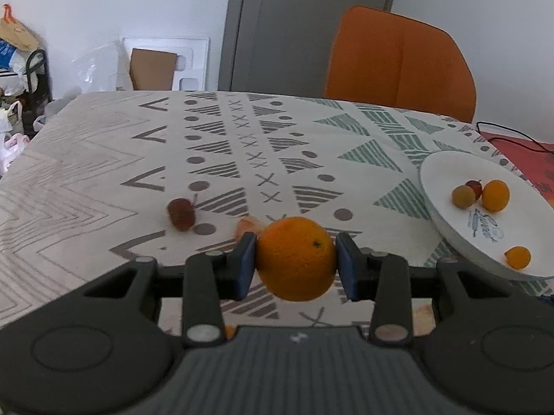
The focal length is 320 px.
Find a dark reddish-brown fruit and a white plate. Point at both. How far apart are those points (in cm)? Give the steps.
Dark reddish-brown fruit: at (180, 209), depth ≈ 23.3 cm
White plate: at (481, 234), depth ≈ 29.8 cm
Gap across the image ≈ 29.0 cm
Depth gap = 29.8 − 23.3 = 6.5 cm
Straight-line distance = √(gap across the image² + depth gap²) = √(29.0² + 6.5²) = 29.7 cm
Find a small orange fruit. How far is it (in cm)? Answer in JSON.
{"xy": [495, 192], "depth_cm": 32.3}
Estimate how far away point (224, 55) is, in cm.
157.0
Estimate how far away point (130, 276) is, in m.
0.084
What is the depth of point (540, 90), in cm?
80.1
